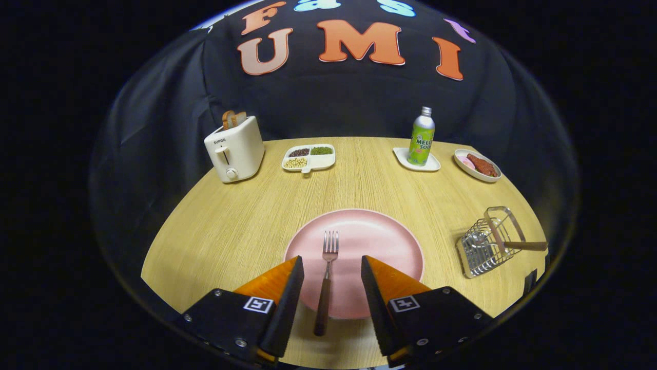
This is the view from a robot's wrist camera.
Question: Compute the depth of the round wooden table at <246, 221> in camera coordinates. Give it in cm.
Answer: About 30.9 centimetres

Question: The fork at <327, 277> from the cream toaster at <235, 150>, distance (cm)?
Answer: About 38.8 centimetres

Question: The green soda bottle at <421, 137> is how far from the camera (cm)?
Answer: About 37.7 centimetres

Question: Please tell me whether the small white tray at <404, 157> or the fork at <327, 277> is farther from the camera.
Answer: The small white tray

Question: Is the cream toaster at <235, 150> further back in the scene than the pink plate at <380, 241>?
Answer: Yep

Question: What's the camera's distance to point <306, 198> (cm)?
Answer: About 36.2 centimetres

